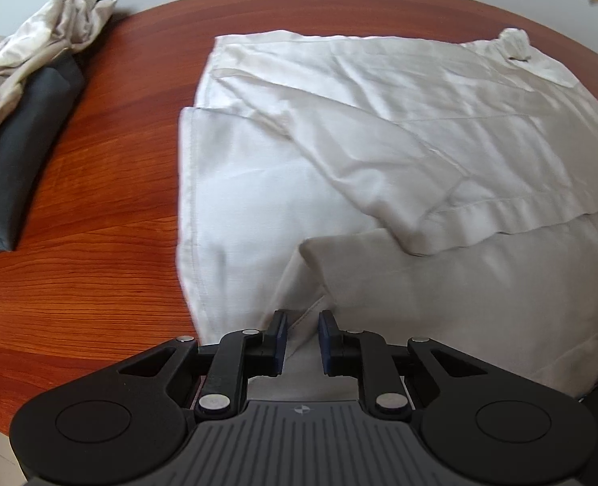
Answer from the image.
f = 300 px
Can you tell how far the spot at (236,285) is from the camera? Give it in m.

0.179 m

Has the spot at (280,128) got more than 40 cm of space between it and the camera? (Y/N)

N

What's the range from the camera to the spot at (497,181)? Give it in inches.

8.3 in

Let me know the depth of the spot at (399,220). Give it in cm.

18.3 cm

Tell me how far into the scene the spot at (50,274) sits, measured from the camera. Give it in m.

0.188 m

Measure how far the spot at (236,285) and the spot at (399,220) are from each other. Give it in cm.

10.9 cm

